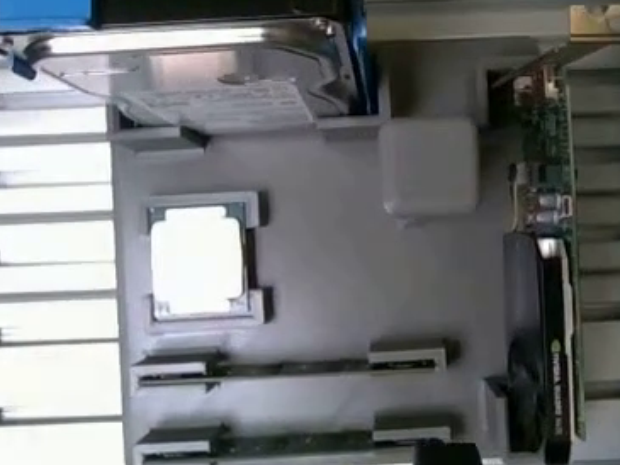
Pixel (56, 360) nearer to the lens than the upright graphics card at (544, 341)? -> no
